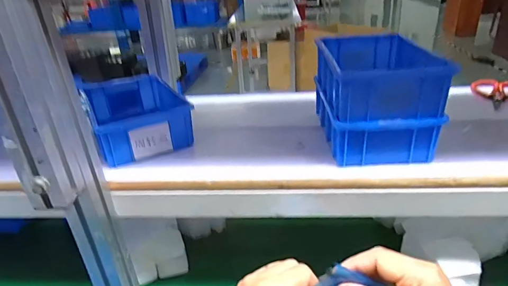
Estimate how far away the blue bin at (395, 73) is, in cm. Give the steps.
Edge pixels: (316, 78), (458, 71)
True size: about 19.3 cm
Apparent size = sqrt((458 - 316)^2 + (78 - 71)^2) = 142 px
Focal length: about 360 px
Distance = focal length * true size / apparent size = 360 * 19.3 / 142 = 48.9 cm
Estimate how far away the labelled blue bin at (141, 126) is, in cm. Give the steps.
Edge pixels: (90, 120), (192, 120)
True size: about 16.2 cm
Apparent size = 192 - 90 = 102 px
Distance = focal length * true size / apparent size = 360 * 16.2 / 102 = 57.2 cm
